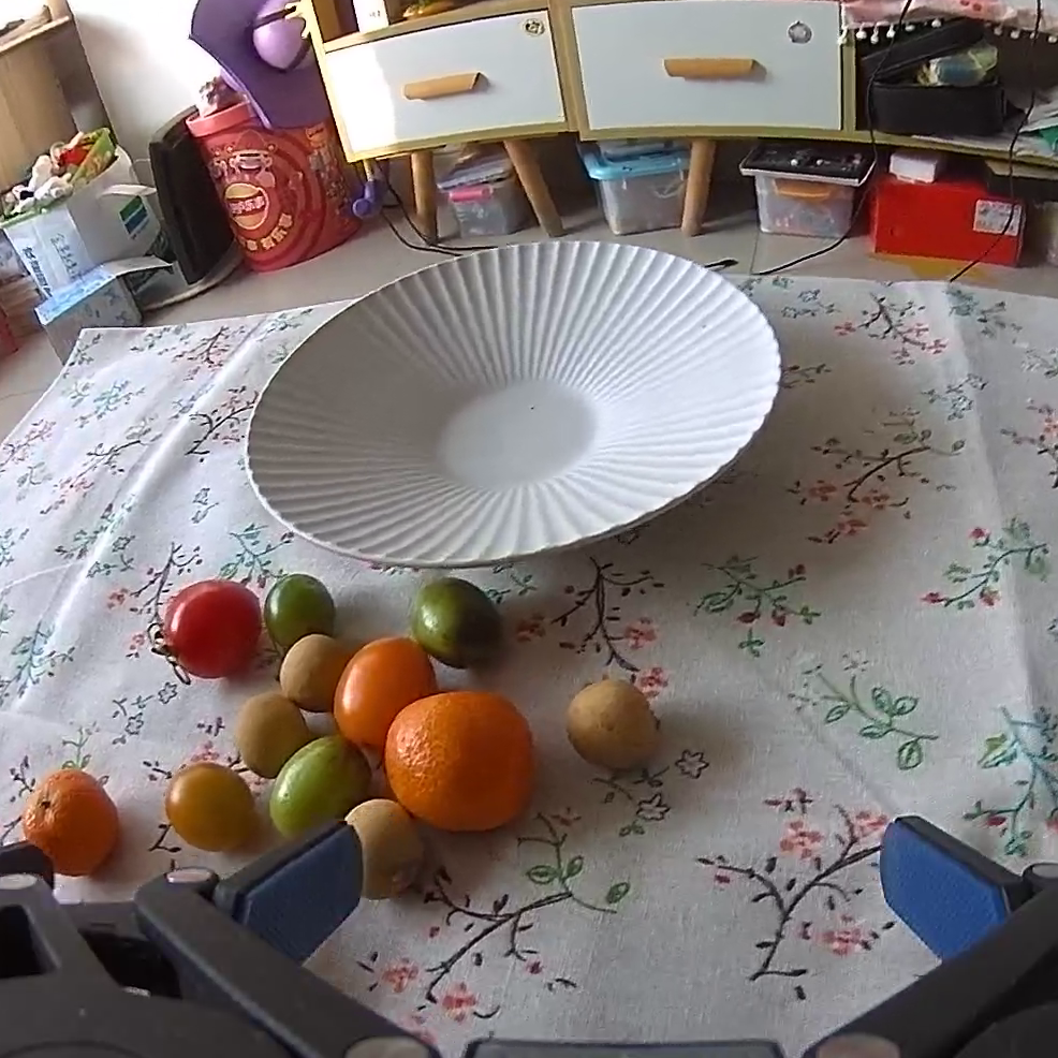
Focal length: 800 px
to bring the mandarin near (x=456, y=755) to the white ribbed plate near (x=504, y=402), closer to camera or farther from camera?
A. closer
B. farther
B
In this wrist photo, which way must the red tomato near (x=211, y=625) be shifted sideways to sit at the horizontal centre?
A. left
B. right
B
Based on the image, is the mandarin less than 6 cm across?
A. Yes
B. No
A
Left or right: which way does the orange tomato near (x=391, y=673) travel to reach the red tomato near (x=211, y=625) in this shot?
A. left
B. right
A
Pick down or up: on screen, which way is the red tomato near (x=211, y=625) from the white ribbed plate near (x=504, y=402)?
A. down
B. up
A
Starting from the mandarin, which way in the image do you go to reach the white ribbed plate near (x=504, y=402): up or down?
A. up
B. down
A
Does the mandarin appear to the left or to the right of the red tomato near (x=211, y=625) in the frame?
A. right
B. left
A
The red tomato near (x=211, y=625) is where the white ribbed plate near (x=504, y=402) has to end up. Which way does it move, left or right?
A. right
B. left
B
